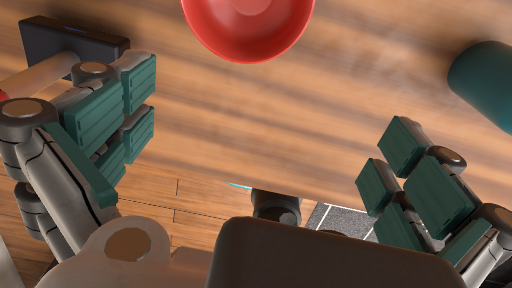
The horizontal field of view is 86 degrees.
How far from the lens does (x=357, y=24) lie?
0.904 ft

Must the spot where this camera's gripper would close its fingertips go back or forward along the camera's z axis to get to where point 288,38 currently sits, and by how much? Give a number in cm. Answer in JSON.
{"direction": "forward", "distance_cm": 9.5}

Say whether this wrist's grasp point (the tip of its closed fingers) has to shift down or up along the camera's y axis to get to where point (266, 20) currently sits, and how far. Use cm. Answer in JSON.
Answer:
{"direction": "up", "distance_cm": 10.9}

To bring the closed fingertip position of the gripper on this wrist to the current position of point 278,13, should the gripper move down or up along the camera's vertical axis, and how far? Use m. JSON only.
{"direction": "up", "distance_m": 0.113}

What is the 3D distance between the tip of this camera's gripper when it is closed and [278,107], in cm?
18.7

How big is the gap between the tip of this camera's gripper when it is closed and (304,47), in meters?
0.174

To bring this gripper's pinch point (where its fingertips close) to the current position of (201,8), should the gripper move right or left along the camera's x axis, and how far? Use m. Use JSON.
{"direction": "left", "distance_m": 0.055}

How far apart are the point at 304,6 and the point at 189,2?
0.317ft

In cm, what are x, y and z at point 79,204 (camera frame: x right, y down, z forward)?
(-3.8, 1.3, 6.0)

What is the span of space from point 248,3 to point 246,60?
59 millimetres

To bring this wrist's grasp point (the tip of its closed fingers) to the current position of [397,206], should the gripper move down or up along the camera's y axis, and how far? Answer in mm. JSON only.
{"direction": "down", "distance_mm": 38}

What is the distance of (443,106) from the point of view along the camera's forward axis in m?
0.321

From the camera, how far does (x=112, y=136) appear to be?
0.118m

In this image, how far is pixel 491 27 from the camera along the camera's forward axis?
271 mm

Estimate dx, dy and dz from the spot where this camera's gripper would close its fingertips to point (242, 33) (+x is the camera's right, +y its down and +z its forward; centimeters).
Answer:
(-1.9, -9.8, 12.1)

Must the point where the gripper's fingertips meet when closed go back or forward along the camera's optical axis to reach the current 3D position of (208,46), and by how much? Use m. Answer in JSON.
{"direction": "forward", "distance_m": 0.095}

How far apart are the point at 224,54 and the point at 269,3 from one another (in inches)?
2.67

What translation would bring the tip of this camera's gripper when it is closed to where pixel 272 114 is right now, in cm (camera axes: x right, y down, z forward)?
(1.4, -2.6, 18.9)

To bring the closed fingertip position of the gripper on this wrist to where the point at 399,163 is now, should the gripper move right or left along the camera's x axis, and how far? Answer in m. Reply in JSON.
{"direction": "right", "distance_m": 0.060}

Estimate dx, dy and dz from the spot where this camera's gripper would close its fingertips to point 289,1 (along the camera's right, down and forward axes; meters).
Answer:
(0.024, -0.120, 0.103)
